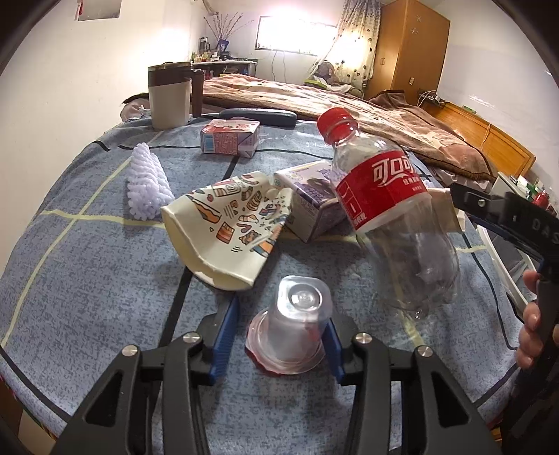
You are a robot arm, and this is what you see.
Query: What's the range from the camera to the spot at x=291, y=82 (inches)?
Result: 85.6 inches.
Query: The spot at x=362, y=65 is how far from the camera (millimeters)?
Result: 1838 millimeters.
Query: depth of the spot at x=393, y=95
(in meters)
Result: 1.528 meters.
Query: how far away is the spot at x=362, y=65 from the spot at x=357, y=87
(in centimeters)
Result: 33.1 centimeters.
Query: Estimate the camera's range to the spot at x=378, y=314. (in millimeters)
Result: 128 millimeters.
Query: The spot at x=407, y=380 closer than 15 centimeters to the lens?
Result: Yes.
